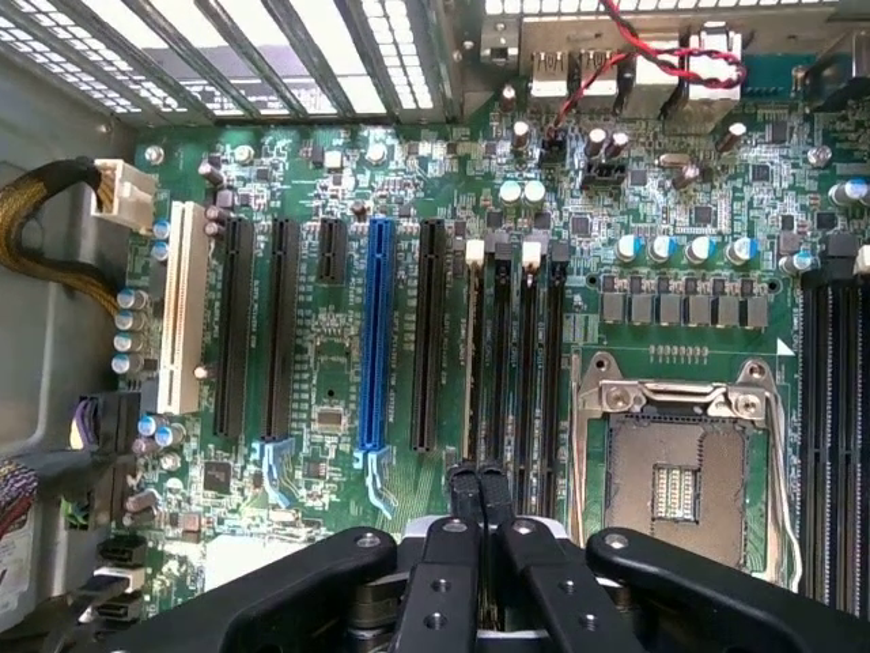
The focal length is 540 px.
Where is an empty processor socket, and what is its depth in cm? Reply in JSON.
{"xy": [676, 475], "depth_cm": 19.9}
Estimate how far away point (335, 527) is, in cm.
21.6
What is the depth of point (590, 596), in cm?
8.1
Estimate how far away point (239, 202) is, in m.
0.23
